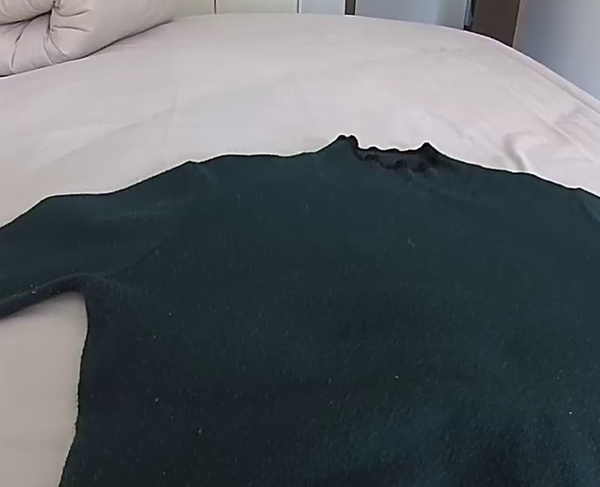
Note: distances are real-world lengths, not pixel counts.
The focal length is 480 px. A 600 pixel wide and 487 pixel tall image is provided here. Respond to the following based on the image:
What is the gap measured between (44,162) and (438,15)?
117.47 inches

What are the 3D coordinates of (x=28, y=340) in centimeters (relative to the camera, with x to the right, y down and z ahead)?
(-16.3, 5.1, 24.9)

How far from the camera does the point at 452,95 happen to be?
70.7cm

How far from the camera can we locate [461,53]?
103.8cm

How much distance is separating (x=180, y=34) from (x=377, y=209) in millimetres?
941

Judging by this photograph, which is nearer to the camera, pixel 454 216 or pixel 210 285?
pixel 210 285

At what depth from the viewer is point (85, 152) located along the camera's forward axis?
47.5 cm

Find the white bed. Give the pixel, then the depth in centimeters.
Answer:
(252, 81), 69.0 centimeters

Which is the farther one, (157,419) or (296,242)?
(296,242)

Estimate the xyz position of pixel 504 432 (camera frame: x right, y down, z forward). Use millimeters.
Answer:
(102, 85, 203)

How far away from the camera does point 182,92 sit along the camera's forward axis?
64.3cm

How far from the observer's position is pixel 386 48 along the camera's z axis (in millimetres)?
986

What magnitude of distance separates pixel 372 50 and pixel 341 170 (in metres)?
0.639

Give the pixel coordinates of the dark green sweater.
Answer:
[369, 398]

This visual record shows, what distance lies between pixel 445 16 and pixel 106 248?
3114 mm

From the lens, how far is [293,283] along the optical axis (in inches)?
11.38

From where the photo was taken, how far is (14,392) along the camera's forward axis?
21.7 cm

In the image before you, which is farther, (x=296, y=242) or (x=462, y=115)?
(x=462, y=115)

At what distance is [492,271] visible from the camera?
31.2 cm
